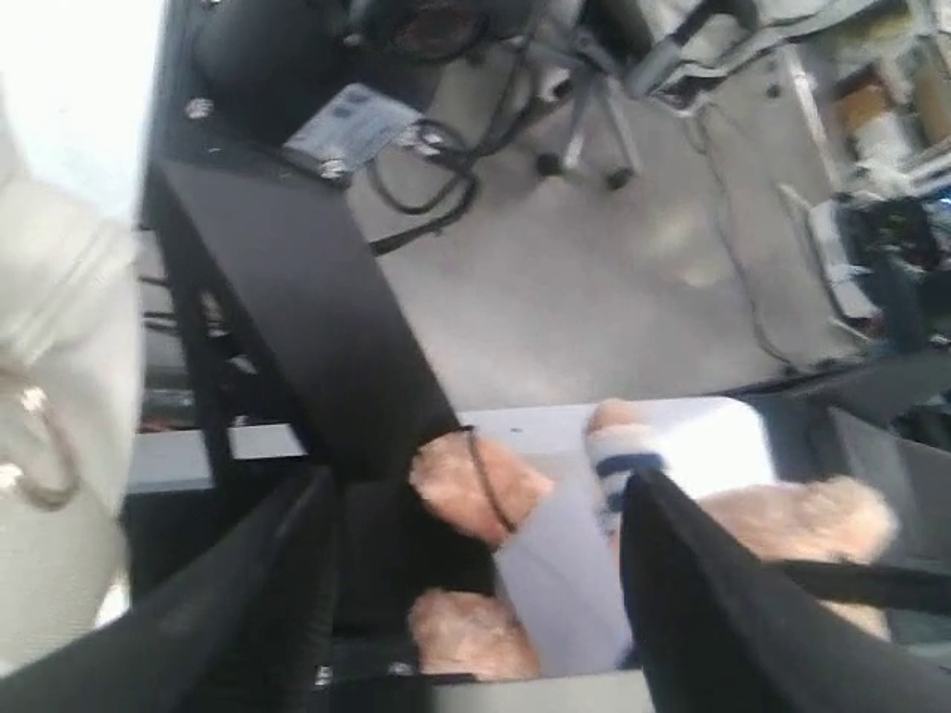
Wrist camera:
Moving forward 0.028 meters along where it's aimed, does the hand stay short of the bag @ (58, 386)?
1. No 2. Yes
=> 2.
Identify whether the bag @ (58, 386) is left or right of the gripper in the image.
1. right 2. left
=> 2.
